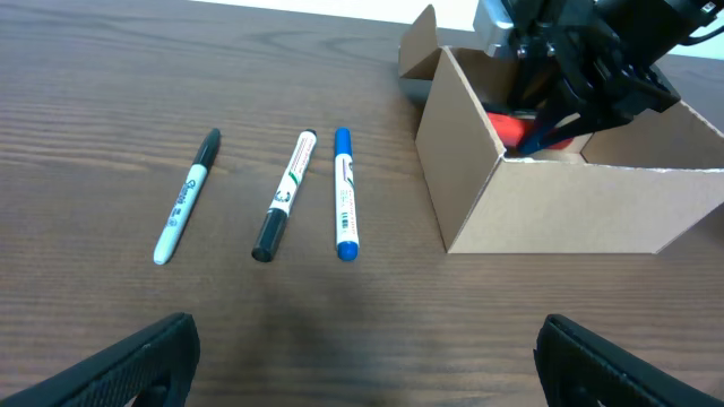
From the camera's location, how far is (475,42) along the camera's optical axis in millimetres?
566

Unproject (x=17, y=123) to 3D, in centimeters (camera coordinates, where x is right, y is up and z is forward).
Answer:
(-29.3, 6.8, 30.7)

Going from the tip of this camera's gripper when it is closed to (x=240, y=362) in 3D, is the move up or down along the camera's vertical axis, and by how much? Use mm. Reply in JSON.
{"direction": "down", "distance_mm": 57}

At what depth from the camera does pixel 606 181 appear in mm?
226

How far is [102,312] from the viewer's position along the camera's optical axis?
0.22 m

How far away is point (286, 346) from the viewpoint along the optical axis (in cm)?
21.9

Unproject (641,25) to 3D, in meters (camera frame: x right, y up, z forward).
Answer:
(0.168, 0.109, 0.220)

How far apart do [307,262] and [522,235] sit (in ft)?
0.51

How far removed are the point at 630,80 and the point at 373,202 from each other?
192mm

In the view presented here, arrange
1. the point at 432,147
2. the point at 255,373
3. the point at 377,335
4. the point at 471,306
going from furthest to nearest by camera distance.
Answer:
the point at 432,147
the point at 471,306
the point at 377,335
the point at 255,373

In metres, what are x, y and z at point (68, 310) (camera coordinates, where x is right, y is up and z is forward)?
(-0.175, -0.063, 0.214)

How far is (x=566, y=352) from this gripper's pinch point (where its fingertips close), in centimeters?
4.8

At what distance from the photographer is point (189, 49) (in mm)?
428

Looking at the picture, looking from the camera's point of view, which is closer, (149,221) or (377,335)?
(377,335)

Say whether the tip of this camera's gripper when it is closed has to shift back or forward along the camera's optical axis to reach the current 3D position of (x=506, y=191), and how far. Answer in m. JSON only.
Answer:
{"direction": "forward", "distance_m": 0.133}

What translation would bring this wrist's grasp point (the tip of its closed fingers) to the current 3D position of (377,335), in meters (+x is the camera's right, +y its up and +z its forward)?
(0.009, -0.049, 0.135)

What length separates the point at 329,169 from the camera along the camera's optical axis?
325mm

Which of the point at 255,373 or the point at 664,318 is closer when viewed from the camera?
the point at 255,373

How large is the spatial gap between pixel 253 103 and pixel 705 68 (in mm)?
759

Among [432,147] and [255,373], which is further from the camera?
[432,147]

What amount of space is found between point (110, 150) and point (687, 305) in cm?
47.7

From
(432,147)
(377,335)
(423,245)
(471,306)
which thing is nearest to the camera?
(377,335)

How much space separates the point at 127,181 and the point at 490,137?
0.27 m

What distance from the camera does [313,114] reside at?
37.7 centimetres

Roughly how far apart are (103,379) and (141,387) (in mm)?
12

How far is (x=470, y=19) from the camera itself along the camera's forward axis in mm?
585

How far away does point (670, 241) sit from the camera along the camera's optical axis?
0.30 m
